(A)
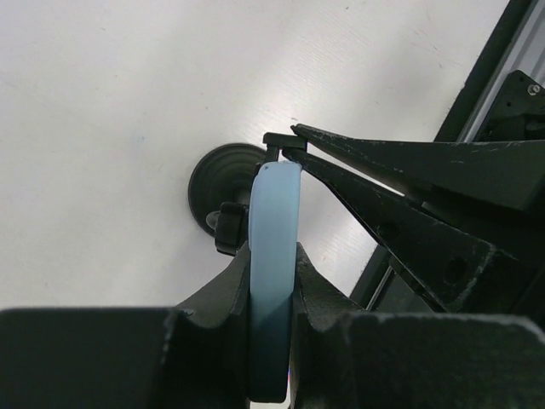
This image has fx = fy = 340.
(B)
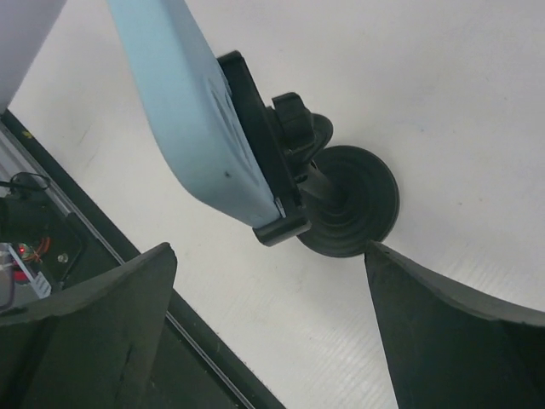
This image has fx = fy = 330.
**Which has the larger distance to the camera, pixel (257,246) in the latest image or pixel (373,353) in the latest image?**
pixel (257,246) in the latest image

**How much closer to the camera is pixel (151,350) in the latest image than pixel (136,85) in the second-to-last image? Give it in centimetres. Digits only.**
22.9

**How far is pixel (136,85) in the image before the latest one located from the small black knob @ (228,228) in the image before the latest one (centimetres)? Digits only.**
25.5

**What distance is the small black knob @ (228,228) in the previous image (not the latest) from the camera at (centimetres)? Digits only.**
17.2

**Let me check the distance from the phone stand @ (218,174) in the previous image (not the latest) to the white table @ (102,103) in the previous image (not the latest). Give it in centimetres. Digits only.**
14.1

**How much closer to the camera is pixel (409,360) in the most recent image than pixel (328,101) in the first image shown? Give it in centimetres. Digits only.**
27.7

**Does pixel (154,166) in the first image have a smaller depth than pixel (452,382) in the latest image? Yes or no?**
No

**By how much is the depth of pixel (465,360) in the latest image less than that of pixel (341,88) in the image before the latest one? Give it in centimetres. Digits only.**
30.8

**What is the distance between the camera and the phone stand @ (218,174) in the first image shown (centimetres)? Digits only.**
35.2

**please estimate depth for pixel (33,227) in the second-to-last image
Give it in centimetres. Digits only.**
34.2

